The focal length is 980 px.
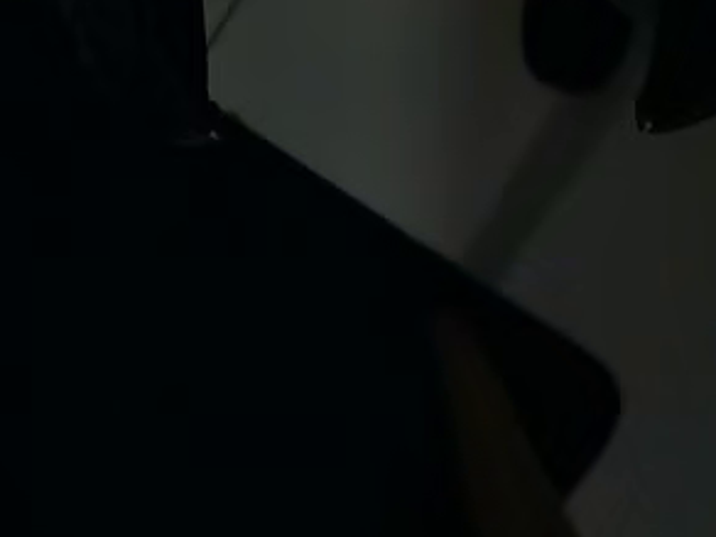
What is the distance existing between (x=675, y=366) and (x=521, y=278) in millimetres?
121

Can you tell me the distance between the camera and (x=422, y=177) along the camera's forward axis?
672mm

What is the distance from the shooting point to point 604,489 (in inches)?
27.18

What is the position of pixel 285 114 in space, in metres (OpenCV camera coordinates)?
(-0.050, -0.108, 0.676)

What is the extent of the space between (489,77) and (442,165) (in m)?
0.067

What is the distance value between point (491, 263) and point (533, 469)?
219 millimetres

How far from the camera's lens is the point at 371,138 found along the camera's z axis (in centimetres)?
67.1

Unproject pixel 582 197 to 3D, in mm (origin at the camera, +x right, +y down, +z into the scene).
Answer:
(151, -48, 660)

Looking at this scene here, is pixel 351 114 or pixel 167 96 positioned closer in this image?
pixel 167 96

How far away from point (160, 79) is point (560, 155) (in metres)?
0.589

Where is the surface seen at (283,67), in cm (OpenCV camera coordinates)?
(-5.2, -13.9, 67.1)

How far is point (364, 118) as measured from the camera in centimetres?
67.0

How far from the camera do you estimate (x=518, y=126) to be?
65.8cm

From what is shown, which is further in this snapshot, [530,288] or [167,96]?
[530,288]

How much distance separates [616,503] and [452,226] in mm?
227

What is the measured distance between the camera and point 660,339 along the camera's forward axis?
66.9 cm

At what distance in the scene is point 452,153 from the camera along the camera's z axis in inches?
26.23

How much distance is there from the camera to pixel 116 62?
8.9 cm

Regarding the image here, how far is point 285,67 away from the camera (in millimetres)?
671

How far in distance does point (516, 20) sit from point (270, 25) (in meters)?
0.167
